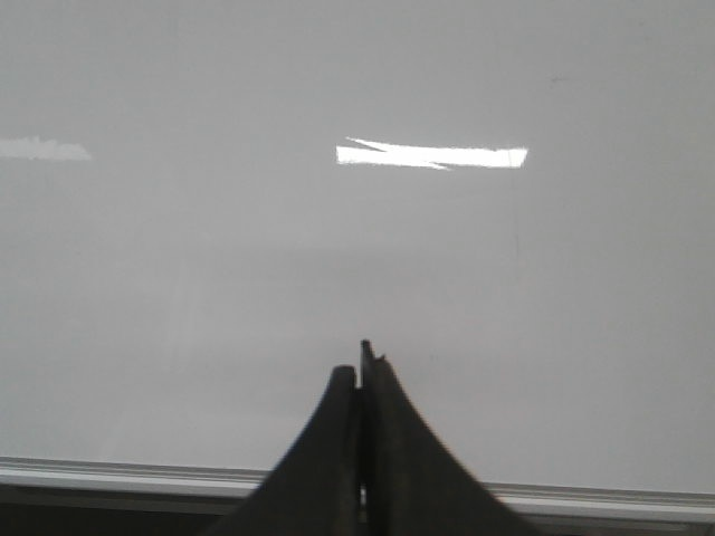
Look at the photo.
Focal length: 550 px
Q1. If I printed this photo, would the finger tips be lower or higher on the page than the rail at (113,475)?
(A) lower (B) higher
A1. (B)

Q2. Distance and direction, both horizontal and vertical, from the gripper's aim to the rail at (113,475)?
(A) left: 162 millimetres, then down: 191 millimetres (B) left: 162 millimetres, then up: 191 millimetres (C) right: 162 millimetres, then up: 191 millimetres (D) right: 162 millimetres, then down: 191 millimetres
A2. (A)

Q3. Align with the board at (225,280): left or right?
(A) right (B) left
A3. (B)

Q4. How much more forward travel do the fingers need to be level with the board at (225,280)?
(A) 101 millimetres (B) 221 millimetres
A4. (B)

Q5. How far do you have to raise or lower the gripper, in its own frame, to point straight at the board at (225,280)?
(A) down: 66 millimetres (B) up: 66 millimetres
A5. (A)

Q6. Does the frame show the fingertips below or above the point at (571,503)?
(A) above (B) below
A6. (A)

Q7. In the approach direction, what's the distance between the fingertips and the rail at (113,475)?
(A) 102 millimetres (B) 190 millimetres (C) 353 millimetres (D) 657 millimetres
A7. (B)

